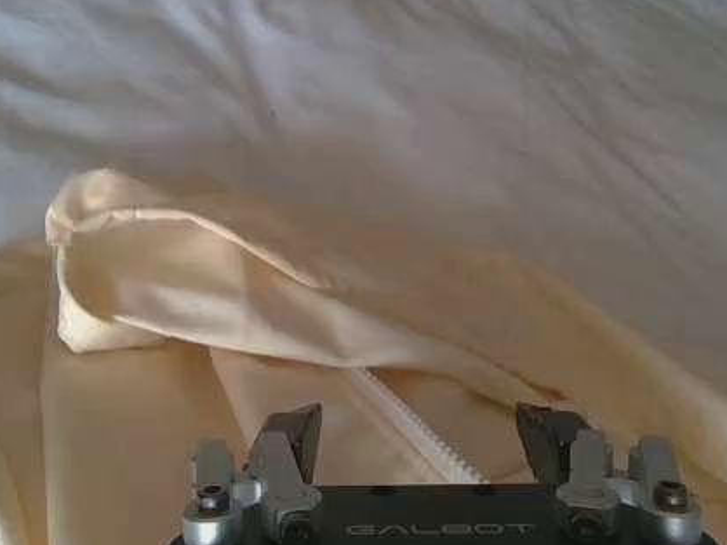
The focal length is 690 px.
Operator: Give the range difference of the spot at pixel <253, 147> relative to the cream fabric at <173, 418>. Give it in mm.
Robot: Around 190mm, I think.
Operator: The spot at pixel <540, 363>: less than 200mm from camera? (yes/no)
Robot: No.
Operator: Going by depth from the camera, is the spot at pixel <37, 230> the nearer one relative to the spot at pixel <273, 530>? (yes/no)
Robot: No.
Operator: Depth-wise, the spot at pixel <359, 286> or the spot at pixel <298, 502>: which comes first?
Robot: The spot at pixel <298, 502>, I think.
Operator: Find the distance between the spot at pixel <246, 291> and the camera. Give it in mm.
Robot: About 265mm from the camera.
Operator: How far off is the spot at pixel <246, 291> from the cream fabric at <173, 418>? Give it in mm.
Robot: Best guess: 56mm.
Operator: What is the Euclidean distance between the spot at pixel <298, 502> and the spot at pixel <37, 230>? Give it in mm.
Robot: Estimated: 246mm.
